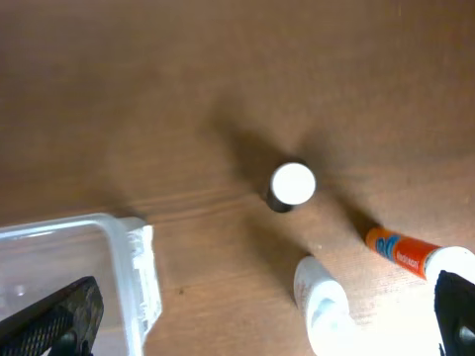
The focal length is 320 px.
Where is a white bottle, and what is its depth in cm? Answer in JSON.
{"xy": [333, 334], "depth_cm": 22.1}
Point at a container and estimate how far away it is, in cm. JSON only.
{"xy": [8, 265], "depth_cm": 34.0}
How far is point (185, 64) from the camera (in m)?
0.349
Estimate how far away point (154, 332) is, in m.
0.337
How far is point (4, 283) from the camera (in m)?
0.340
